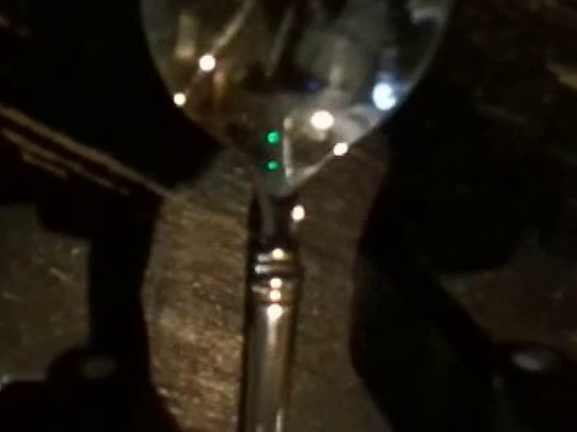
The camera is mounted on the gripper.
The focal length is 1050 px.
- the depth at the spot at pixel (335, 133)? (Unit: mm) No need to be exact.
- approximately 143 millimeters
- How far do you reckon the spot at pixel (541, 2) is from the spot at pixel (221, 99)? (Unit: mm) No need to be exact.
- approximately 53 millimeters
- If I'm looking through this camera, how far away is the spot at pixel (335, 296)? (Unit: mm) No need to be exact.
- approximately 179 millimeters
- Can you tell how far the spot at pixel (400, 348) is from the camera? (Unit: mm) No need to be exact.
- approximately 161 millimeters
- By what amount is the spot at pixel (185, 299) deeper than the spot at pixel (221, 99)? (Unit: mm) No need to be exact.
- approximately 37 millimeters
